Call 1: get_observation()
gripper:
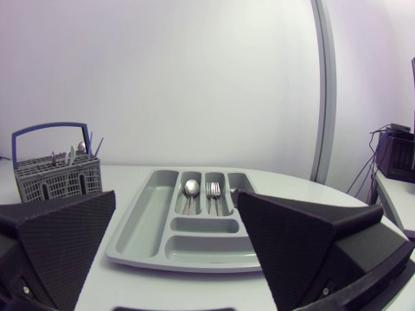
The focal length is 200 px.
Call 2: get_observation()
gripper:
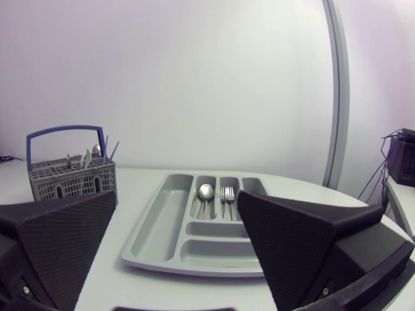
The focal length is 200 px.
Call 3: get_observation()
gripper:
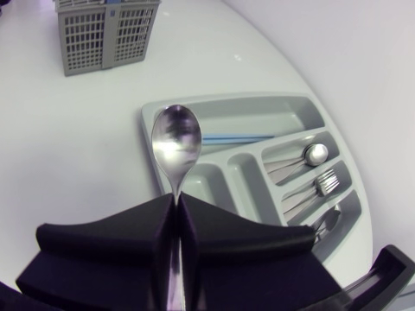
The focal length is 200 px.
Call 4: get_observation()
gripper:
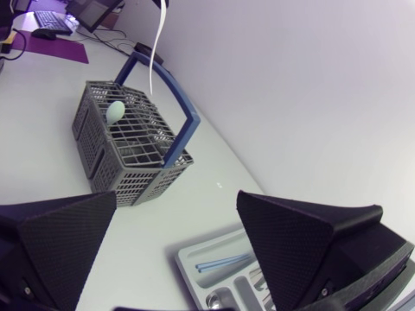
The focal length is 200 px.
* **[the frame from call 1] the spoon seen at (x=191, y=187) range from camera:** 55 cm
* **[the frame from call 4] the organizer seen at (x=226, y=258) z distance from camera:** 39 cm
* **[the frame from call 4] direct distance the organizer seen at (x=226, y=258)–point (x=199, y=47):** 104 cm
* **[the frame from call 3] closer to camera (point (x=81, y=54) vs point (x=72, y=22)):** Point (x=72, y=22)
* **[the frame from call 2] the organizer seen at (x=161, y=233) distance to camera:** 38 cm
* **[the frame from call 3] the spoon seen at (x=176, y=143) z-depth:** 11 cm
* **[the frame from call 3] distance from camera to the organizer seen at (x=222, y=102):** 27 cm
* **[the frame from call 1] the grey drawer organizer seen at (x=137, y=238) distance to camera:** 34 cm
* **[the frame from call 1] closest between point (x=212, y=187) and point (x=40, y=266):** Point (x=40, y=266)
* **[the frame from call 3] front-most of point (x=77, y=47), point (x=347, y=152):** Point (x=77, y=47)
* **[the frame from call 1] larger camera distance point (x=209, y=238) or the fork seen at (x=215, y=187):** The fork seen at (x=215, y=187)
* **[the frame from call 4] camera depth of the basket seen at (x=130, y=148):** 26 cm
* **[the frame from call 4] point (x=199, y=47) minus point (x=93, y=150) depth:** 72 cm
